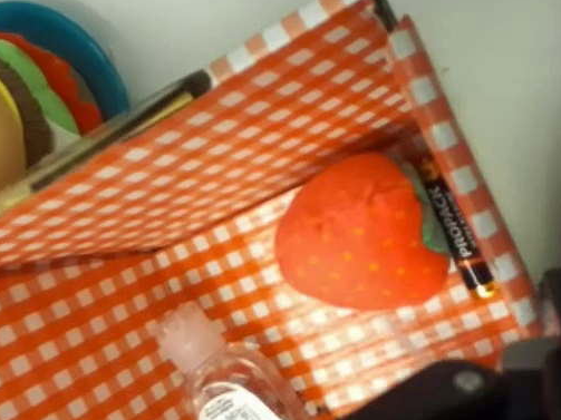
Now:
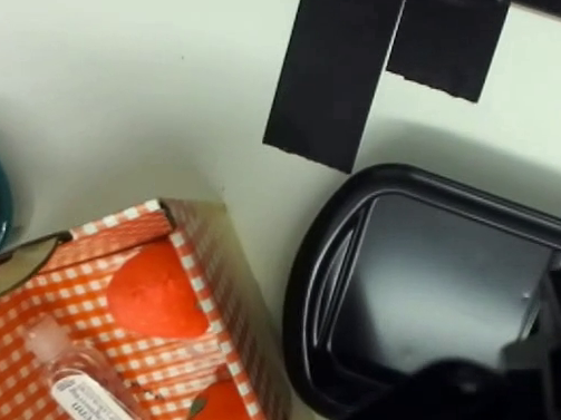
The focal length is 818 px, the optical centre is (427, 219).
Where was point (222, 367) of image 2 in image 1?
hidden
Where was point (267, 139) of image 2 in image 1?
out of view
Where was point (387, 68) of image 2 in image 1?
out of view
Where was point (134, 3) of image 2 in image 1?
out of view
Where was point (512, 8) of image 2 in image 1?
out of view
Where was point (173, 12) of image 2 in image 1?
out of view
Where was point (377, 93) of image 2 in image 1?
out of view
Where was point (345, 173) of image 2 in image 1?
out of view
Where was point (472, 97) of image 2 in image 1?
out of view
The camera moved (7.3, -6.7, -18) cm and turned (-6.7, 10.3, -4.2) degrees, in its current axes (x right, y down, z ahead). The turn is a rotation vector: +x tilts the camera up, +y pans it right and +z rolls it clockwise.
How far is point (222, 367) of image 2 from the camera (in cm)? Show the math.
Same point in image 1: hidden, so can't triangulate
Depth: about 47.5 cm
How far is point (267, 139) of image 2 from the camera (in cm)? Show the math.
Same point in image 1: out of view, so can't triangulate
Depth: about 43.2 cm
